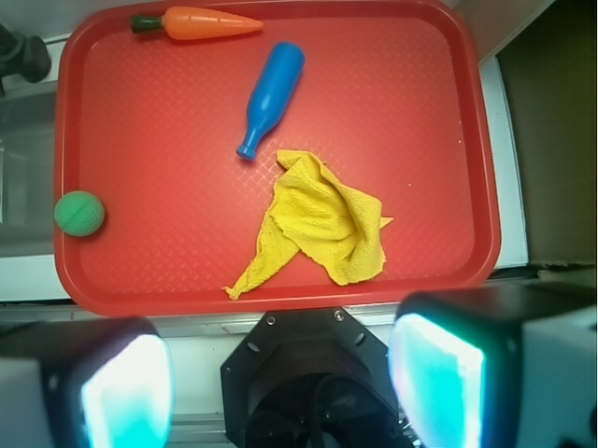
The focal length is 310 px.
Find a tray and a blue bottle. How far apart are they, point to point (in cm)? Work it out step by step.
Tray: pixel (169, 290), depth ~ 28.6 cm
Blue bottle: pixel (272, 96), depth ~ 27.4 cm
Difference in the image plane ~ 20.1 cm
Depth difference = 28.6 - 27.4 = 1.2 cm
Straight-line distance = sqrt(difference in the image plane**2 + depth difference**2) = sqrt(20.1**2 + 1.2**2) = 20.1 cm
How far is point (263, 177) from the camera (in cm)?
29.2
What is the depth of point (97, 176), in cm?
29.2
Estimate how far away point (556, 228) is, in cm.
27.3
